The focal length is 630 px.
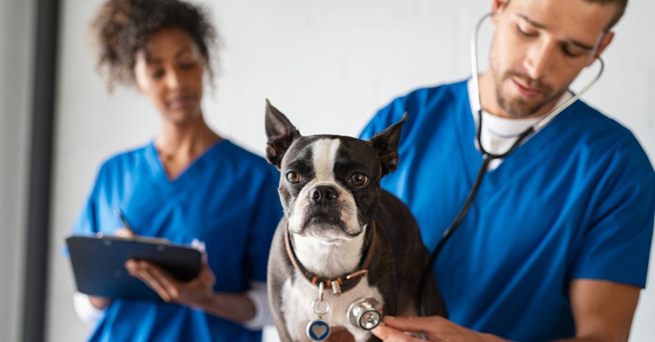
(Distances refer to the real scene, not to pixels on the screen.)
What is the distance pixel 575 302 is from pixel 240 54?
1458mm

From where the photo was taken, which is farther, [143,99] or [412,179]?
[143,99]

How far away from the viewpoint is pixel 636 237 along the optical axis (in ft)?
3.64

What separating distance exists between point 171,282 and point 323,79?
908mm

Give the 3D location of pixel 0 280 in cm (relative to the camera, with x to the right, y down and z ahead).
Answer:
(-126, 42, 243)

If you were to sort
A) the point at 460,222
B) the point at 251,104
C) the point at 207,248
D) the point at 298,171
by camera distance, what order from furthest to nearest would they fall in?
the point at 251,104 → the point at 207,248 → the point at 460,222 → the point at 298,171

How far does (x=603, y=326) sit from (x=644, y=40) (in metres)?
0.82

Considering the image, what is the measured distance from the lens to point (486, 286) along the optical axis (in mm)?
1154

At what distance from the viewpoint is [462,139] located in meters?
1.22

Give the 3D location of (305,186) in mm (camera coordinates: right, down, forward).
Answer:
(-25, 18, 707)

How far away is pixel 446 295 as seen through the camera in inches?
46.8

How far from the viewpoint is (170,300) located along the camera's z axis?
4.59ft

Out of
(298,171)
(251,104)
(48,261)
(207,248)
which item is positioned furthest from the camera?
(48,261)

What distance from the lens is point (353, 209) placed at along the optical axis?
0.70m

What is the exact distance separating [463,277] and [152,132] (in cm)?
158

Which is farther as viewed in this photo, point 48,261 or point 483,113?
point 48,261

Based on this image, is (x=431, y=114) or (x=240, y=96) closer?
(x=431, y=114)

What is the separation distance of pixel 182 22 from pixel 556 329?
3.79 feet

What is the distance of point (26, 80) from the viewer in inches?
98.1

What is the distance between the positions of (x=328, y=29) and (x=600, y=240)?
1.18 meters

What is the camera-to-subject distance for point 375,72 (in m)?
1.94

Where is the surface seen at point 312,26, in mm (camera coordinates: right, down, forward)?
(-49, -467, 2041)

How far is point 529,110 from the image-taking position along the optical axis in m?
1.14
